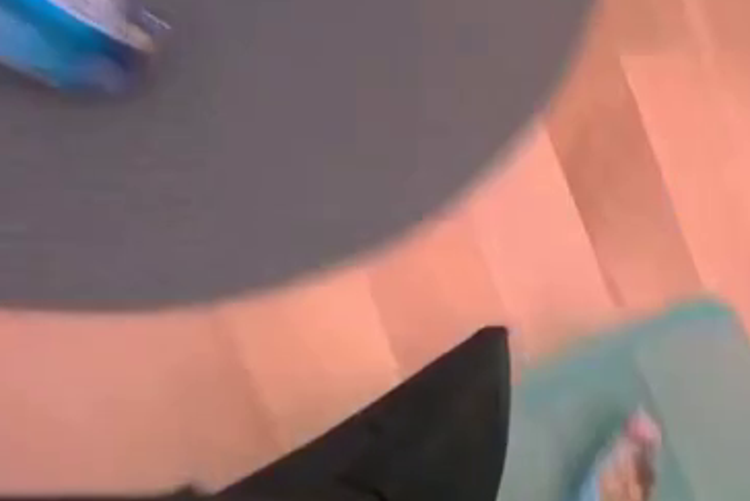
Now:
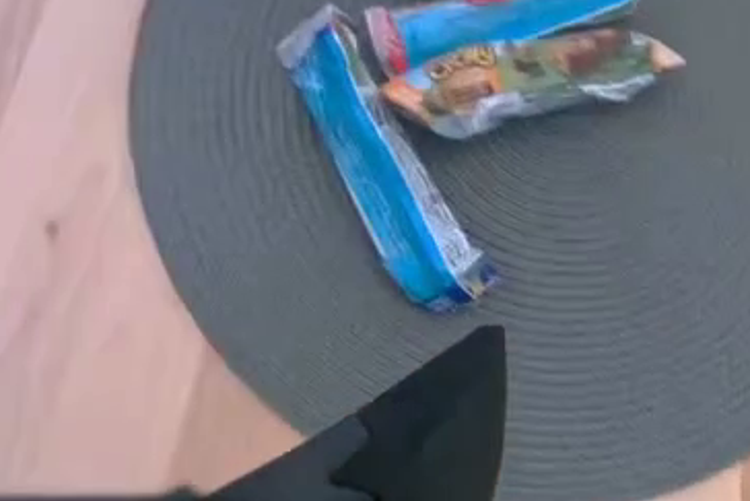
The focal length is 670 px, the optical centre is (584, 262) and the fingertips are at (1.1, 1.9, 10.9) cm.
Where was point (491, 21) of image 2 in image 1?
out of view
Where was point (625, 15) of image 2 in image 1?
out of view
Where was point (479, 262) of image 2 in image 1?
[119, 2]
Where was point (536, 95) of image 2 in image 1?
out of view
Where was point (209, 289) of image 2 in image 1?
out of view
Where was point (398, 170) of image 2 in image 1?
out of view
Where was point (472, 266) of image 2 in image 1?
[113, 7]
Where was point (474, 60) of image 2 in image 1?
out of view
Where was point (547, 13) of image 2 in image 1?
out of view
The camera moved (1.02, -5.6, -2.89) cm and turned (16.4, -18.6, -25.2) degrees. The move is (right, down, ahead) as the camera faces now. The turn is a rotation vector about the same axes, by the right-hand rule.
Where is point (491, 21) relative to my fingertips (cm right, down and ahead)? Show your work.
In image 1: out of view, so can't triangulate
Depth ≈ 29.9 cm
Right of the camera = (x - centre x) · depth / focal length = (491 - 584) · 29.9 / 670 = -4.2 cm
Down from the camera = (y - centre y) · depth / focal length = (21 - 262) · 29.9 / 670 = -10.8 cm
Offset = (right, down, depth) - fingertips = (-4.2, -10.8, 29.9) - (1.1, 1.9, 10.9) = (-5.3, -12.7, 19.0) cm
Between the fingers? no
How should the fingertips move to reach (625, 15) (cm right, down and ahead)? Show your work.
In image 1: out of view, so can't triangulate
Depth ≈ 33.0 cm
Right of the camera = (x - centre x) · depth / focal length = (625 - 584) · 33.0 / 670 = 2.0 cm
Down from the camera = (y - centre y) · depth / focal length = (15 - 262) · 33.0 / 670 = -12.2 cm
Offset = (right, down, depth) - fingertips = (2.0, -12.2, 33.0) - (1.1, 1.9, 10.9) = (0.9, -14.1, 22.1) cm
Between the fingers? no
